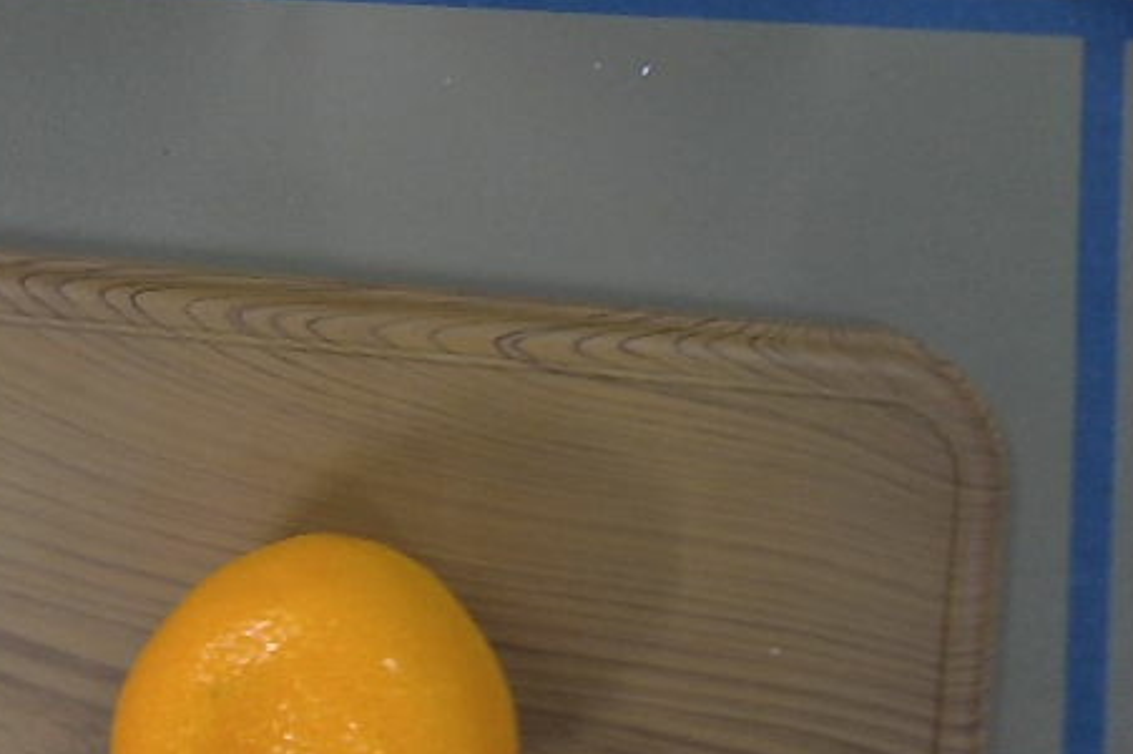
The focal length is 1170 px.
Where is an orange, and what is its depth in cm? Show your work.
Position in the image: (317, 682)
Edges: (129, 676), (503, 676)
Apparent size = 503 − 129 = 374 px
Physical size ≈ 7.3 cm
Distance from the camera = focal length × physical size ÷ apparent size = 1170 × 7.3 ÷ 374 = 22.8 cm
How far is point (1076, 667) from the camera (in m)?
0.260
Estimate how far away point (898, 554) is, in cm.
24.9
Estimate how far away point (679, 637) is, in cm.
25.0
